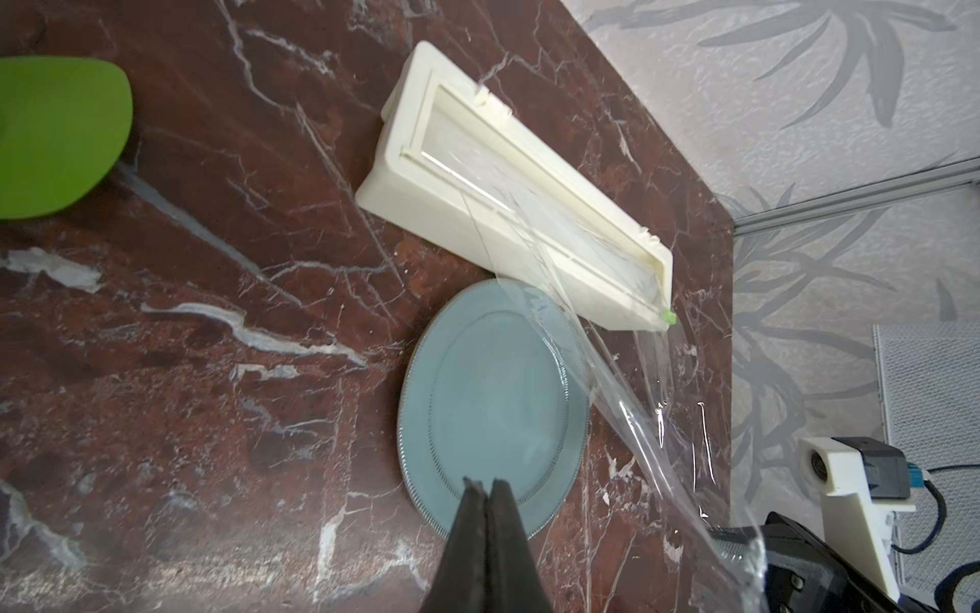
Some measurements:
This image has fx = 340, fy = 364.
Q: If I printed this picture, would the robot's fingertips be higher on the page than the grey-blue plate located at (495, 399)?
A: No.
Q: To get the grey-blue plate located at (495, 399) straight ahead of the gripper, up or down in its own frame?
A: Shift down.
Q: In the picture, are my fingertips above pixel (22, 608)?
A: Yes.
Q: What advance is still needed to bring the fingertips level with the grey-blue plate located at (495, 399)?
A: Roughly 0.183 m.
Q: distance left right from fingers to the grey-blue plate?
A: 0.007 m to the right or so.
